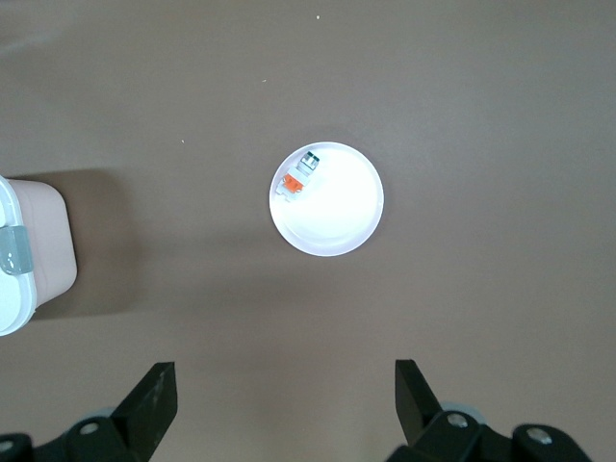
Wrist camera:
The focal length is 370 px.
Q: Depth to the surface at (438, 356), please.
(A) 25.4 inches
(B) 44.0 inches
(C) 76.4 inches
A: (A)
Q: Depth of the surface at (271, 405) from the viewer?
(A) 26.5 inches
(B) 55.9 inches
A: (A)
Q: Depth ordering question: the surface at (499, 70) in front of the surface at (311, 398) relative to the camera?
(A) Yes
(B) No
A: (A)
